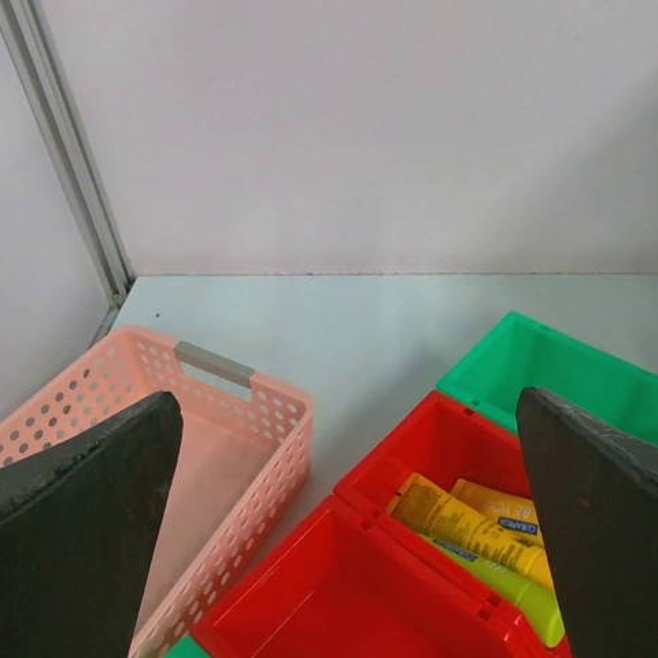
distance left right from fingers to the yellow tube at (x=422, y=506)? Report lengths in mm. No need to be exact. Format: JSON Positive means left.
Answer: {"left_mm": -56}
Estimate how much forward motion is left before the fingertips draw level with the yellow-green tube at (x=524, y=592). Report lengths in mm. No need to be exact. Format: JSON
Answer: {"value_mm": 26}
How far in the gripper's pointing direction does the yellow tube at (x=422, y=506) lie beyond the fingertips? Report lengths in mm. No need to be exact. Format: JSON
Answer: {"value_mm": 106}
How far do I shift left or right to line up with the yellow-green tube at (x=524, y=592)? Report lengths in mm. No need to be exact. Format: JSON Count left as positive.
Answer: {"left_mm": -106}
